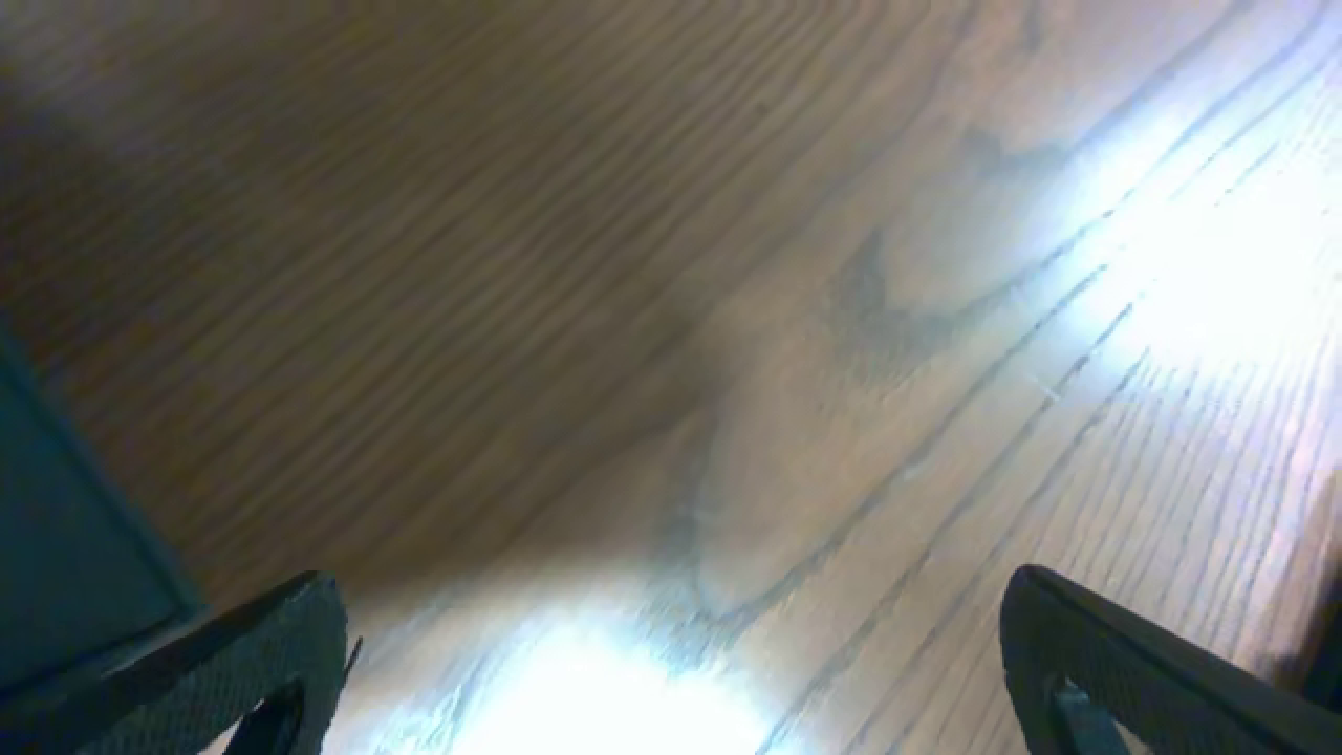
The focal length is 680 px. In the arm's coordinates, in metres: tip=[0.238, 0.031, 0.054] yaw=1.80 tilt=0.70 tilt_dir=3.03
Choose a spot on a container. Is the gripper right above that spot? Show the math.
Container: at (61, 550)
Going straight down, the gripper lands at: (584, 583)
Error right in the picture ≈ -0.103 m
Error up in the picture ≈ 0.007 m
Picture right, in the arm's axes = (cos(yaw), sin(yaw)) = (cos(1.80), sin(1.80)) = (-0.227, 0.974)
Picture up, in the arm's axes = (-sin(yaw), cos(yaw)) = (-0.974, -0.227)
Move = error right · picture right + error up · picture up = -0.103 · (-0.227, 0.974) + 0.007 · (-0.974, -0.227) = (0.017, -0.102) m
Target = tip + move = (0.238, 0.031) + (0.017, -0.102) = (0.255, -0.071) m
Distance to move = √(0.017² + (-0.102)²) = 0.103 m
Lined up (within 0.02 m)? 0.103 ≥ 0.02, so no
